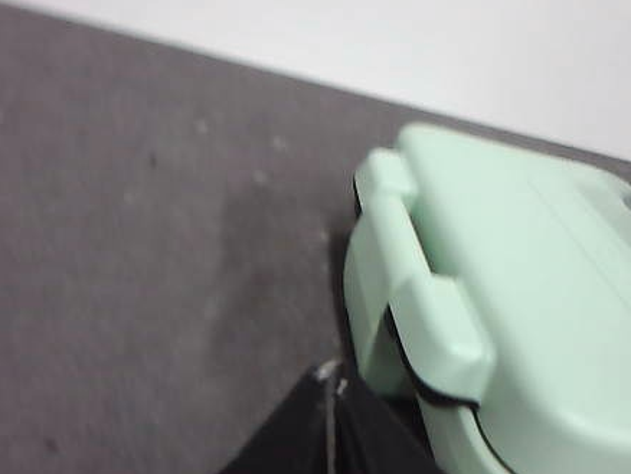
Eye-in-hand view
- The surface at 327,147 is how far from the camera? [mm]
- 562 mm.
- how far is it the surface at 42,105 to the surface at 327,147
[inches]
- 8.8 in.
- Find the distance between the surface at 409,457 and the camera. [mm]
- 87 mm.
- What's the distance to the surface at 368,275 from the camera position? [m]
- 0.321 m.
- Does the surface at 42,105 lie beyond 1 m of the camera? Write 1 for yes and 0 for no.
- 0
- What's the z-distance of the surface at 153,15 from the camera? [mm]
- 668 mm.
